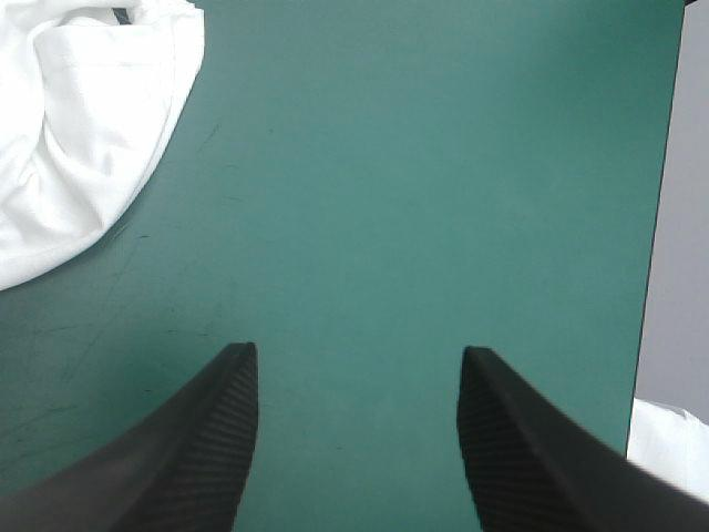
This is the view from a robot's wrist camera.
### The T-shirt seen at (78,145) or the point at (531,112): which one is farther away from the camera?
the point at (531,112)

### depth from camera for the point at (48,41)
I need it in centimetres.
33.2 centimetres

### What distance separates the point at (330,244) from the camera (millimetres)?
372 millimetres

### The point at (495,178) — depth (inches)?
16.8 inches

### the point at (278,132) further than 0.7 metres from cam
no

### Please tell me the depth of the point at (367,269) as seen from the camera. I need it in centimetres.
37.8 centimetres

